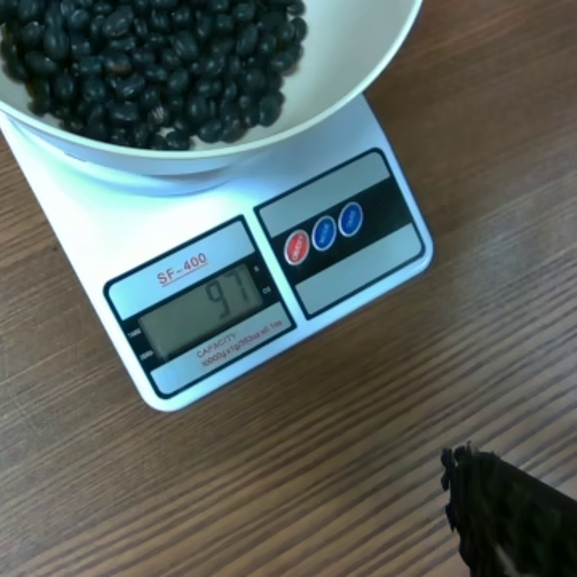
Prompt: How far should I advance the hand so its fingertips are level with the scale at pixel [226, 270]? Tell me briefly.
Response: 13.5 centimetres ahead.

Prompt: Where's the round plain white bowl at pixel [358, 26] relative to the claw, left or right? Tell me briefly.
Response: The round plain white bowl? right.

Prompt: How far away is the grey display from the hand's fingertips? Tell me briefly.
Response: 13.2 centimetres in a straight line.

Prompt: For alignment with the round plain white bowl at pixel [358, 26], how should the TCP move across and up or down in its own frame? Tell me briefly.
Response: Shift 4.9 centimetres right and 7.5 centimetres up.

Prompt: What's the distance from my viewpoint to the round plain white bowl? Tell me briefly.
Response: It's about 18.2 centimetres away.

